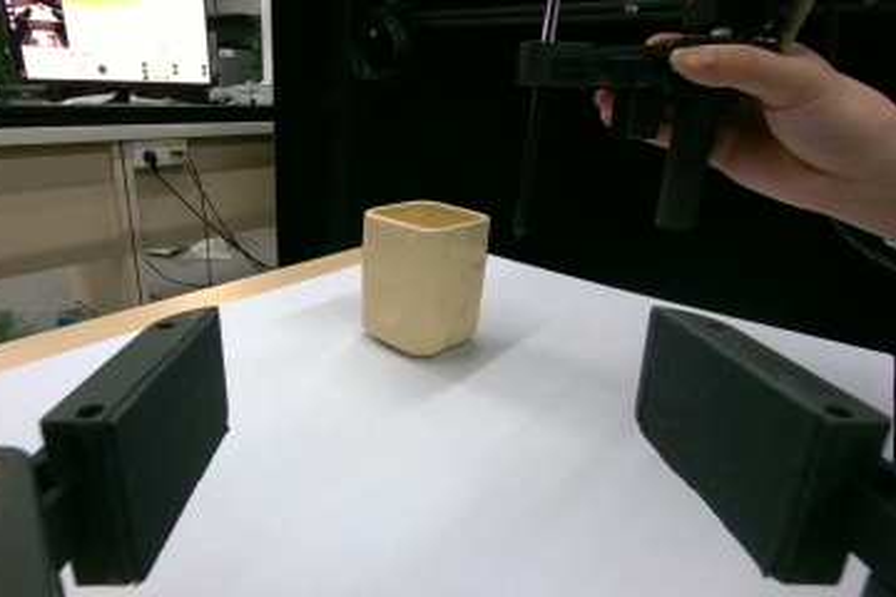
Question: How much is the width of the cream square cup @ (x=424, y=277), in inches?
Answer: Approximately 4 in.

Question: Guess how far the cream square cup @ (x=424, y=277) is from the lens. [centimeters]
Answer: Approximately 41 cm.

